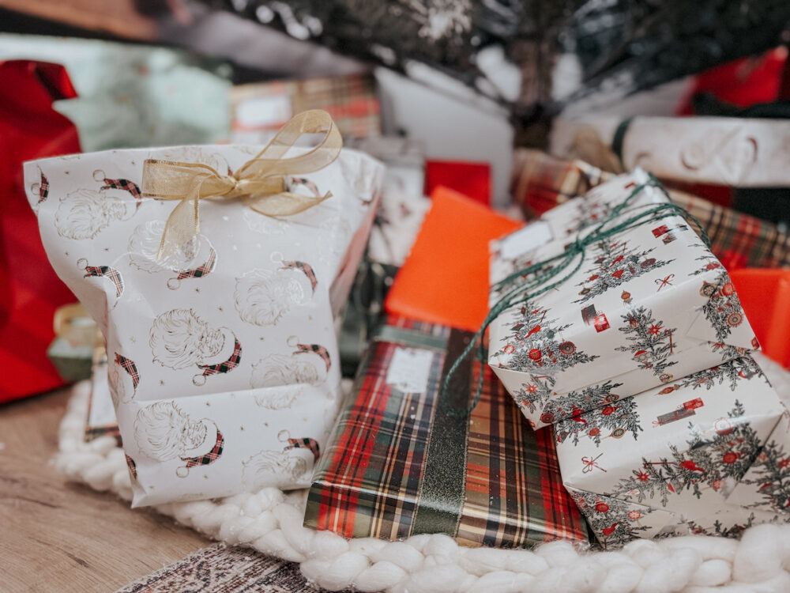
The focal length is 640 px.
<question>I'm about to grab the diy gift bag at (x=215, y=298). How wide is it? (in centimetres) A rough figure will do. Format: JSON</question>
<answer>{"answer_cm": 28}</answer>
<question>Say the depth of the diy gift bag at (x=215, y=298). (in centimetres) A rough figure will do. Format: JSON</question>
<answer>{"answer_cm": 51}</answer>
